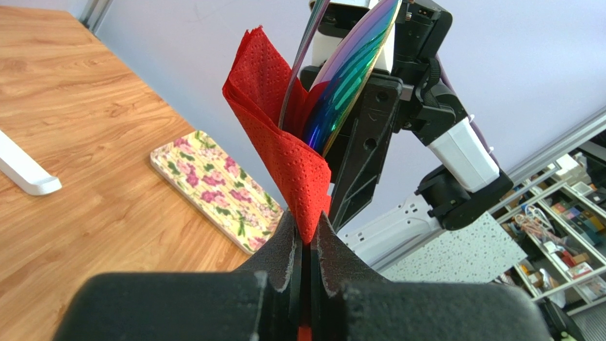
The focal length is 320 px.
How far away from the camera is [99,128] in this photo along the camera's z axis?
1.920 feet

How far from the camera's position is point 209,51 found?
31.69 inches

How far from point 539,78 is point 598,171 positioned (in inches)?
178.75

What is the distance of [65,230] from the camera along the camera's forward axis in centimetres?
42.9

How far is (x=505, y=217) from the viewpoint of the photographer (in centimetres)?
414.0

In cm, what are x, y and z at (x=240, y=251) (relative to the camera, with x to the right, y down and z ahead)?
(-12.7, 16.4, 64.1)

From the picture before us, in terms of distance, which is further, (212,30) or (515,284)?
(515,284)

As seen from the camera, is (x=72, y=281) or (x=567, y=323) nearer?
(x=72, y=281)

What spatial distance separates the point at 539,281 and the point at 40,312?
4.76 m

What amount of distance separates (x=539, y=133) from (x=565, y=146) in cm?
6.2

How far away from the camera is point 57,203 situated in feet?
1.45

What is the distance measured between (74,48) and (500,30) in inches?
36.14

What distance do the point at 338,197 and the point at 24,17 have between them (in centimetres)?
78.2

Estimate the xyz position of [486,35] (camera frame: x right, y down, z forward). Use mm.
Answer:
(400, -295, 679)

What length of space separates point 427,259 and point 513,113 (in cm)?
194.1

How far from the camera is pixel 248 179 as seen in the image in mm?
822

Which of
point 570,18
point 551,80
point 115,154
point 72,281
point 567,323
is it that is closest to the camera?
point 72,281

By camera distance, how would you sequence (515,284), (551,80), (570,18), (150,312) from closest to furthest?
1. (150,312)
2. (570,18)
3. (551,80)
4. (515,284)

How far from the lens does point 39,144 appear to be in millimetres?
483

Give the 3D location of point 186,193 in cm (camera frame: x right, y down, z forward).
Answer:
(-23.2, 4.7, 63.1)

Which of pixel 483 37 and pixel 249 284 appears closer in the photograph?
pixel 249 284

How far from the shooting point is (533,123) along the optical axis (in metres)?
0.73

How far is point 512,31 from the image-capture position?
2.194ft
